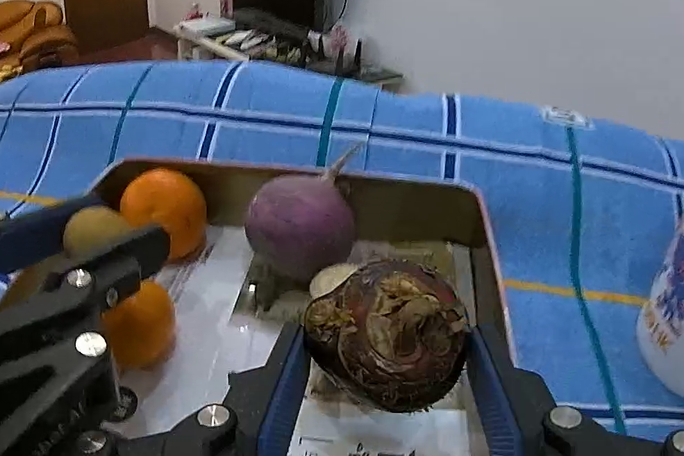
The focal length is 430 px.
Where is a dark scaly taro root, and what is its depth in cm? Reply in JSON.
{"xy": [386, 334], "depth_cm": 10.4}
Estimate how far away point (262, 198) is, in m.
0.185
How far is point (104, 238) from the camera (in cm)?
12.0
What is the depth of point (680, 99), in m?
0.840
